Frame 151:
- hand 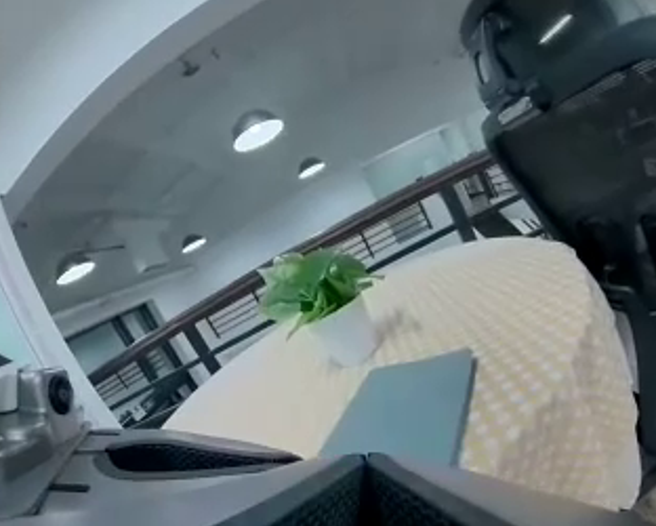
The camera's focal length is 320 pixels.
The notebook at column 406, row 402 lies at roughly 29.6 centimeters from the camera.
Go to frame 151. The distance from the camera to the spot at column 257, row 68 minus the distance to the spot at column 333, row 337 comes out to 288.3 centimeters.
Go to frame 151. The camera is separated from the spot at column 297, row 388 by 51.4 centimeters.
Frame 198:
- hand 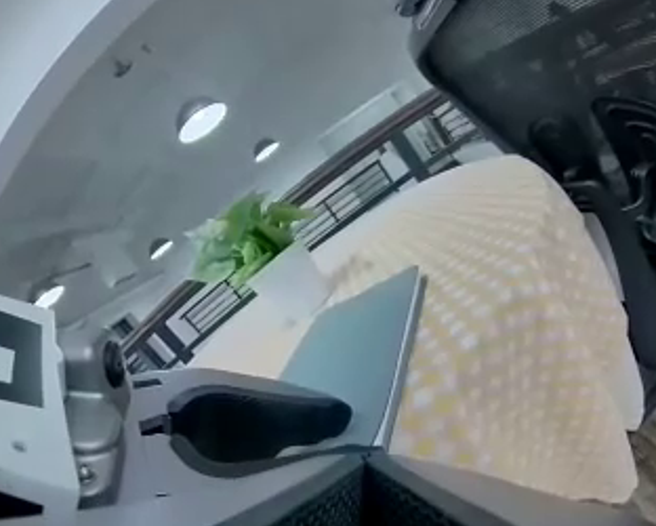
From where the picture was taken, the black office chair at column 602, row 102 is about 29.3 centimeters away.
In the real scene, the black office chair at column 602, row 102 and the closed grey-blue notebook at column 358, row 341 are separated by 41.6 centimeters, point to point.
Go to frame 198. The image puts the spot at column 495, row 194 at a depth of 36.8 centimeters.
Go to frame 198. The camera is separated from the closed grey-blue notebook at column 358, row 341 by 24.6 centimeters.
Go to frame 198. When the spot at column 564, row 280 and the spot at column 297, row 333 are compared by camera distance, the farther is the spot at column 297, row 333.
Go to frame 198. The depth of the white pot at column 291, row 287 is 44.2 centimeters.
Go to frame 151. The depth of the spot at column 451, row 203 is 121.0 centimeters.
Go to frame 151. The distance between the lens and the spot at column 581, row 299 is 30.8 centimeters.
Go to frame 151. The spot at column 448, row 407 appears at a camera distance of 25.7 centimeters.
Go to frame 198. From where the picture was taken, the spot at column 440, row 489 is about 6.9 centimeters away.
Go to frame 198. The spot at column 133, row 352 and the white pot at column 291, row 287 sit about 138.2 centimeters from each other.
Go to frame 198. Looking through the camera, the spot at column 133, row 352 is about 141.0 centimeters away.
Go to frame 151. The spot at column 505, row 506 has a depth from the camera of 5.5 centimeters.
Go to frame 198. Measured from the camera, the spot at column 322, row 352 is 27.4 centimeters away.
